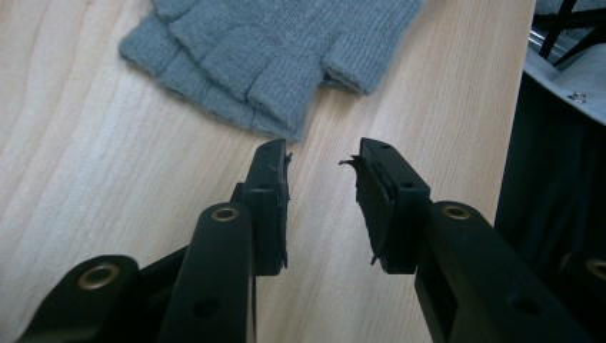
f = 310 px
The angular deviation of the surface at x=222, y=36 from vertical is 81°.
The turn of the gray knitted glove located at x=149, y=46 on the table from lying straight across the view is 35°.
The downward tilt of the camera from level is 74°.
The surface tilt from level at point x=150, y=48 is 4°.
